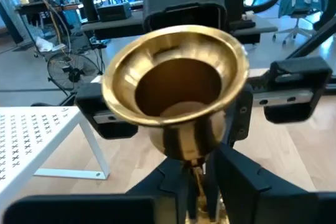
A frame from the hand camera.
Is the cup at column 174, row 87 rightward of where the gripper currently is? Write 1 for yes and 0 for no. 0
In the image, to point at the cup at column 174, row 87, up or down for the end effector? up
